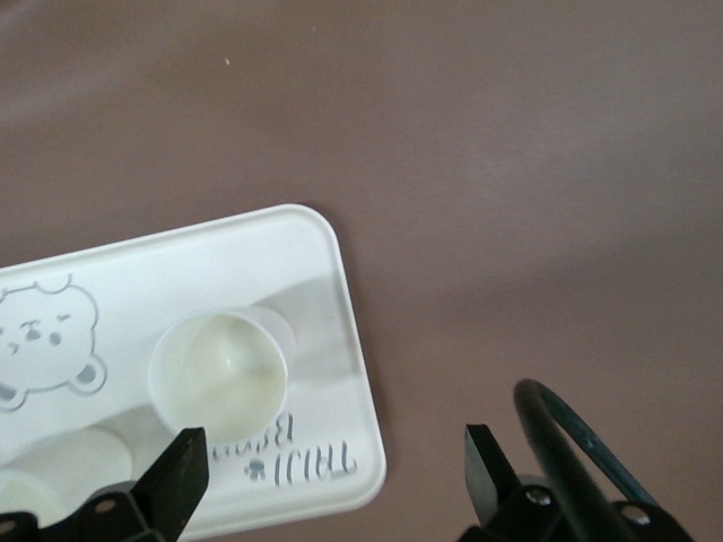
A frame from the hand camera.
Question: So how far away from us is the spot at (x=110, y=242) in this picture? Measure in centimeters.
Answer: 31.5 cm

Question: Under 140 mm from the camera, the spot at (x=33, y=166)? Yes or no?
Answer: no

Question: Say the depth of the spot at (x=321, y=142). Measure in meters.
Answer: 0.308 m

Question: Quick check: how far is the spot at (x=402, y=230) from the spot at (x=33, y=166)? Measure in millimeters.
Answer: 271 mm

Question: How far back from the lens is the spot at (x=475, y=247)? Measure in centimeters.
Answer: 31.1 cm

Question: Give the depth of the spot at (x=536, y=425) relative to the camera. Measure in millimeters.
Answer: 119 mm

